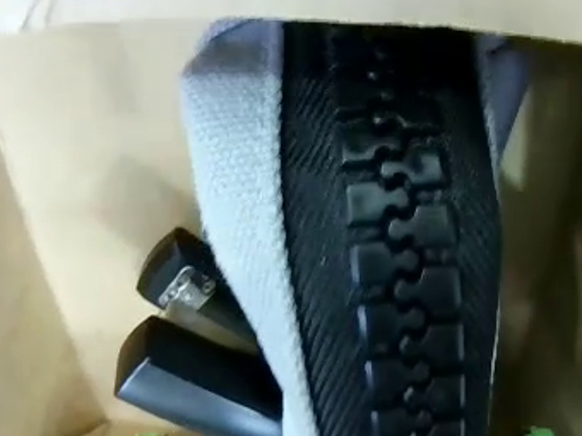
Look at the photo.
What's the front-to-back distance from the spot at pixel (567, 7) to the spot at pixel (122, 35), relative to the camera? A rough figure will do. The spot at pixel (122, 35) is farther by 10 cm.
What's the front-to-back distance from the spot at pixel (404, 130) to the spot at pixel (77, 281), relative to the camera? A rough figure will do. The spot at pixel (77, 281) is farther by 14 cm.
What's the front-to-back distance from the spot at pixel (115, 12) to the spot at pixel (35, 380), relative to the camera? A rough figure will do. The spot at pixel (35, 380) is farther by 14 cm.
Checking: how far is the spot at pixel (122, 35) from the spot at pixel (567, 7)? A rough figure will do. Roughly 13 cm in a straight line.
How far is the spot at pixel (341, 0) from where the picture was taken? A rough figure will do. Maybe 7 cm.
